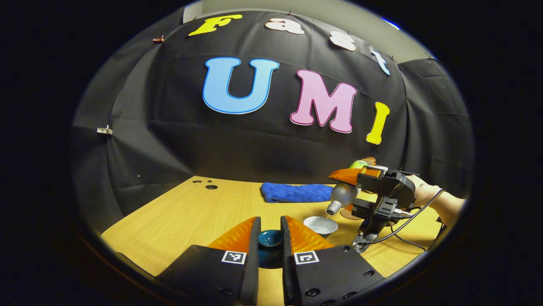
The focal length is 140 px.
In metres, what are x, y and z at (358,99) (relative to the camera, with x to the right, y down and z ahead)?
(0.512, -0.366, 0.607)

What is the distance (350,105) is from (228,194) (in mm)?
780

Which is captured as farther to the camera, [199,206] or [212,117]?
[212,117]

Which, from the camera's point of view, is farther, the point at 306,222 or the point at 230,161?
the point at 230,161

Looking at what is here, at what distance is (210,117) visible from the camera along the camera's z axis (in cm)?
51.0

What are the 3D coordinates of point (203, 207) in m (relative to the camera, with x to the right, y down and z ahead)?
(-0.199, 0.177, 0.333)

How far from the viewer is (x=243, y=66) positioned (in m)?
0.466

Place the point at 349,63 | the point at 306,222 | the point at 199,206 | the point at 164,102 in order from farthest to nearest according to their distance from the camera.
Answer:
the point at 349,63, the point at 164,102, the point at 199,206, the point at 306,222

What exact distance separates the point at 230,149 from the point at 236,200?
0.260 metres

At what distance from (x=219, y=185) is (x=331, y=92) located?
749 mm

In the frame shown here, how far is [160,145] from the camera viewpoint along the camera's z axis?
1.514ft

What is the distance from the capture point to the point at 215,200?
0.404 meters

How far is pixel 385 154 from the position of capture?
716 mm

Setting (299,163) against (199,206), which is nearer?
(199,206)

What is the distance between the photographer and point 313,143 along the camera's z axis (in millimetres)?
629

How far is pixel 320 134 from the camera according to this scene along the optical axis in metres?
0.622

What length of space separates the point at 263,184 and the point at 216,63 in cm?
66.8

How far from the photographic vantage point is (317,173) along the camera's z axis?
680 millimetres

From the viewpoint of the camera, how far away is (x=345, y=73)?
56.3 cm

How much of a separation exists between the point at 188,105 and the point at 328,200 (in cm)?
73.6

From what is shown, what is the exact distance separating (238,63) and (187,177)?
0.656 m

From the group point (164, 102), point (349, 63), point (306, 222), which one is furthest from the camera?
point (349, 63)

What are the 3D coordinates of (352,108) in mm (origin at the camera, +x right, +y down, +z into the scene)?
(456, -295, 611)
